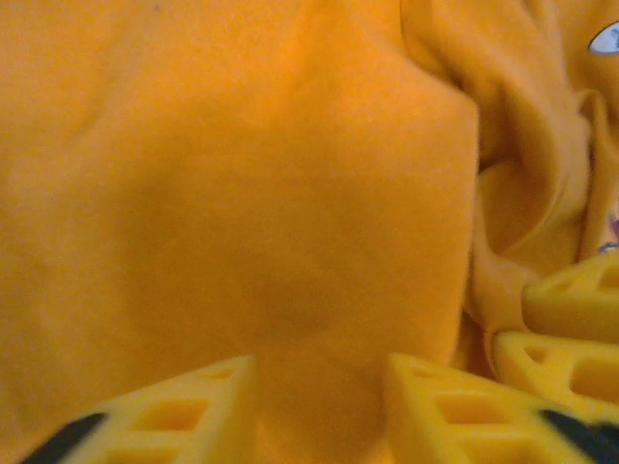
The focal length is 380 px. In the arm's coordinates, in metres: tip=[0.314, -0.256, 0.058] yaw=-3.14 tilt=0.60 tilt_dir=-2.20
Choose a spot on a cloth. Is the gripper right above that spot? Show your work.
Cloth: at (295, 183)
Spot straight below the gripper: (301, 359)
Gap right in the picture ≈ -0.001 m
Gap up in the picture ≈ 0.050 m
Picture right, in the arm's axes = (cos(yaw), sin(yaw)) = (cos(-3.14), sin(-3.14)) = (-1.000, -0.002)
Picture up, in the arm's axes = (-sin(yaw), cos(yaw)) = (0.002, -1.000)
Move = gap right × picture right + gap up × picture up = -0.001 × (-1.000, -0.002) + 0.050 × (0.002, -1.000) = (0.001, -0.050) m
Goal = tip + move = (0.314, -0.256) + (0.001, -0.050) = (0.315, -0.306) m
Length of the move = √(0.001² + (-0.050)²) = 0.050 m
Lined up (within 0.02 m)? 0.050 ≥ 0.02, so no
